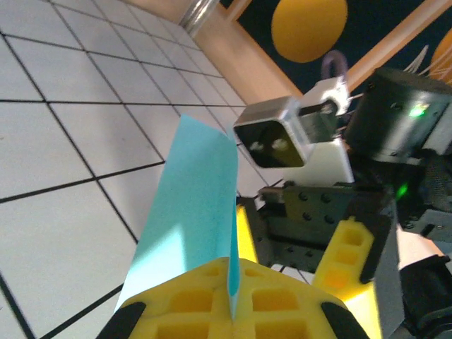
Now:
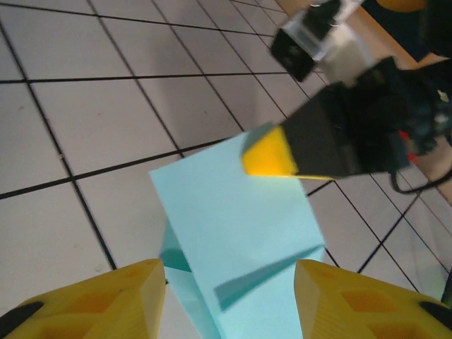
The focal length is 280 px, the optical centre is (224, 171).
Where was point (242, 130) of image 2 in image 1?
[161, 158]
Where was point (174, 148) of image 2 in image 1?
[90, 175]
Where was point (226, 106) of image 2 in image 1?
[145, 134]
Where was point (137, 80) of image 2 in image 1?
[49, 105]
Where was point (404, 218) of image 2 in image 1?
hidden
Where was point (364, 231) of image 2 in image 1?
hidden
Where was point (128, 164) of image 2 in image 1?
[37, 193]
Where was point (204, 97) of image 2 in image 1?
[122, 125]
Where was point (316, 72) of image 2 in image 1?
[229, 106]
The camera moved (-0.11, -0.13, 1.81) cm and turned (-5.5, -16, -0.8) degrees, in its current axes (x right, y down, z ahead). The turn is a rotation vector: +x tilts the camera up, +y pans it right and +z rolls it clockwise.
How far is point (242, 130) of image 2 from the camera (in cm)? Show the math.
Same point in image 1: (161, 158)
Lens distortion: small
Without the rotation = (161, 158) rotated by (5.5, 16, 0.8) degrees = (240, 131)
Parallax in x = 240 - 242 = -2 px, too small to triangulate
Depth ≈ 34.3 cm
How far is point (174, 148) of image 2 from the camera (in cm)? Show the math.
Same point in image 1: (90, 175)
Lens distortion: small
Without the rotation = (90, 175) rotated by (5.5, 16, 0.8) degrees = (177, 148)
Parallax in x = 177 - 174 = 3 px, too small to triangulate
Depth ≈ 27.4 cm
